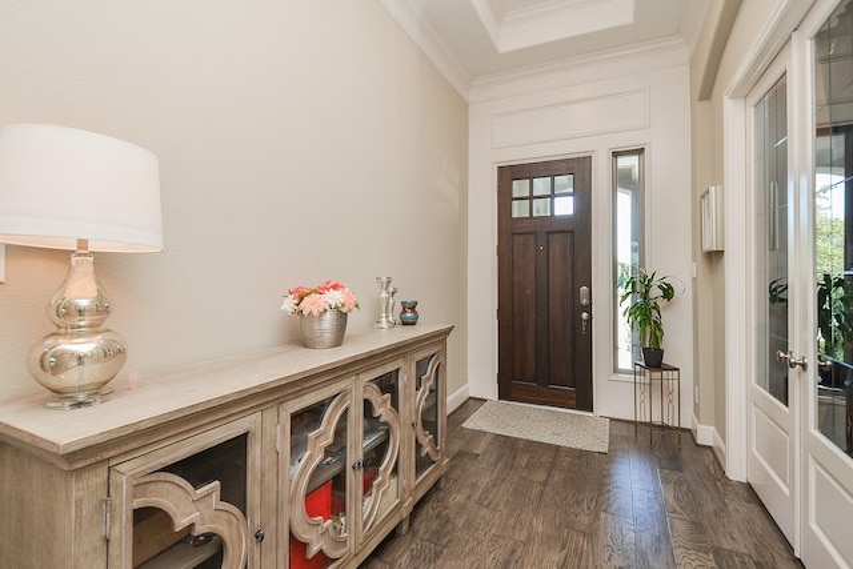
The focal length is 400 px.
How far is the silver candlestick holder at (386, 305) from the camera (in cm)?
232.8
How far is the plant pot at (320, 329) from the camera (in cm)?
160.4
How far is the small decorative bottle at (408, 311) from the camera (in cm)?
239.1
